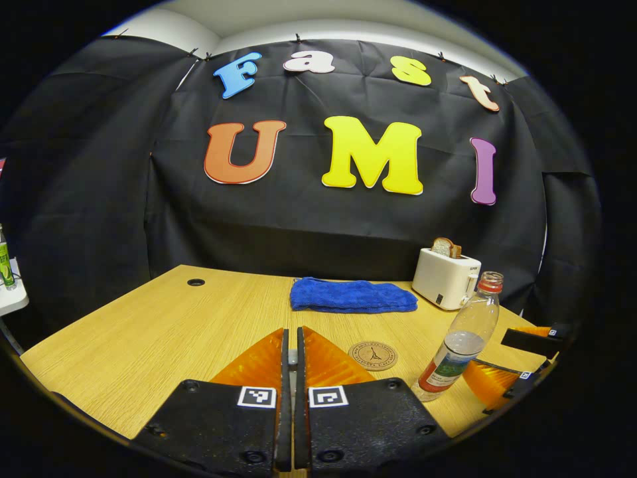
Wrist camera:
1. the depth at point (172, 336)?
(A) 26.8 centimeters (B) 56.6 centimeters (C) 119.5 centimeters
A
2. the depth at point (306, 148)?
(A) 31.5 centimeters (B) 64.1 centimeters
B
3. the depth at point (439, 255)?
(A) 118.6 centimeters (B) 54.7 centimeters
B
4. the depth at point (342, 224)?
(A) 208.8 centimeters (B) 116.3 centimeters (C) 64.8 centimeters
C
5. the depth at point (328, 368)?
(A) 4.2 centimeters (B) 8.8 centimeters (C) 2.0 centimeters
B
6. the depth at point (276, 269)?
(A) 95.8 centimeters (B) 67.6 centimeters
B
